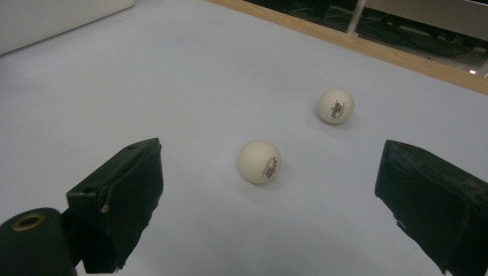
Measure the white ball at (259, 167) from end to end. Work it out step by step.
Actual size ≈ 3.8 cm
Endpoints: (259, 140), (259, 183)
Apparent size = 183 - 140 = 43 px
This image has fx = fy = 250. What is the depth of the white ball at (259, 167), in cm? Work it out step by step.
Depth = focal length * actual size / apparent size = 250 * 3.8 / 43 = 22.1 cm
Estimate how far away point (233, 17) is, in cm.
46.9
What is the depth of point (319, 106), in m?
0.290
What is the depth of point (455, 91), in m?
0.358
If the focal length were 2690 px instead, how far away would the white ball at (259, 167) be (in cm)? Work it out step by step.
Depth = focal length * actual size / apparent size = 2690 * 3.8 / 43 = 237.7 cm
